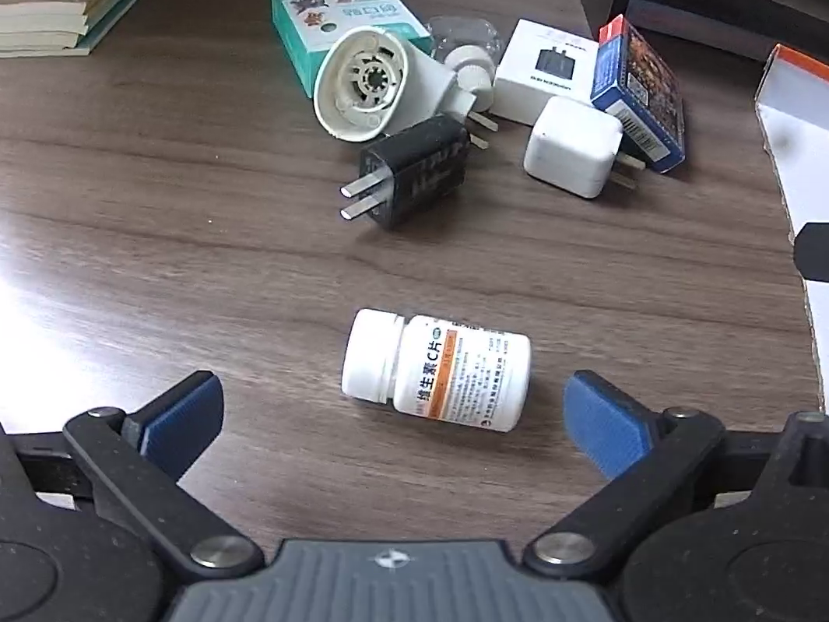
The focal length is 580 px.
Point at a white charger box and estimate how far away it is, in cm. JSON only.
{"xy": [574, 143], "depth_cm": 25.7}
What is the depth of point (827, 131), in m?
0.34
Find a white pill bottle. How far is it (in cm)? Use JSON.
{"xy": [439, 368], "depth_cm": 17.4}
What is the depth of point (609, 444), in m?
0.11
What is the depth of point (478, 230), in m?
0.26
